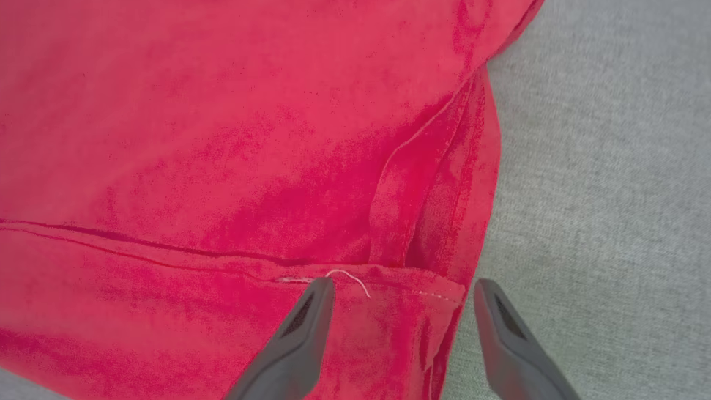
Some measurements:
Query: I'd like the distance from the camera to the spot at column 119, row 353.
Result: 6.3 inches
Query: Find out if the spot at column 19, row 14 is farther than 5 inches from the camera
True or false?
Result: true
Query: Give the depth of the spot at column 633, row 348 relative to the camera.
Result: 5.2 inches
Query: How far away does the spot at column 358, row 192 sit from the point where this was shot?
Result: 6.1 inches
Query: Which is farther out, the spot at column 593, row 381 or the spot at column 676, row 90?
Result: the spot at column 676, row 90
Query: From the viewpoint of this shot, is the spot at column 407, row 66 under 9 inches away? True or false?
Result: true
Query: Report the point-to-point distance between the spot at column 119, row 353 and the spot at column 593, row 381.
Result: 7.9 inches
